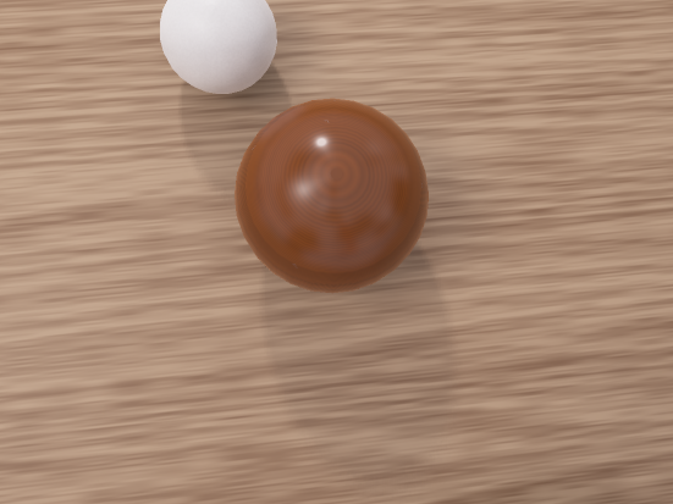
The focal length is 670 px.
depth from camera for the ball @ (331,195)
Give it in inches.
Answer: The camera is 8 in from the ball @ (331,195).
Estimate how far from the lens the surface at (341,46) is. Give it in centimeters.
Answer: Roughly 27 cm.
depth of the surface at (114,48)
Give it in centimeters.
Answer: Looks like 27 cm.
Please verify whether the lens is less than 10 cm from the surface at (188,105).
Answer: no
